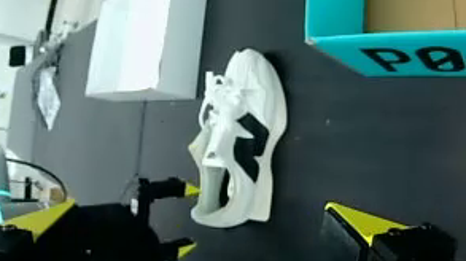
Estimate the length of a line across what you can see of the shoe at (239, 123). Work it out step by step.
Real span ≈ 28.2 cm
Endpoints: (221, 226), (253, 51)
Span in pixels = √((253 − 221)² + (226 − 51)²) = 178 px
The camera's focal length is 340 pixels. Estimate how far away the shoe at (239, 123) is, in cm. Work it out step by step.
Distance = focal length × real span ÷ span in pixels = 340 × 28.2 ÷ 178 = 53.9 cm
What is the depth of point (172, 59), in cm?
66.9
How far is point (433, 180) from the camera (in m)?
0.337
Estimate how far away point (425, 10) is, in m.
0.370
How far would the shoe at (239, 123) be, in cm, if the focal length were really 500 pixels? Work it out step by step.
Distance = focal length × real span ÷ span in pixels = 500 × 28.2 ÷ 178 = 79.2 cm
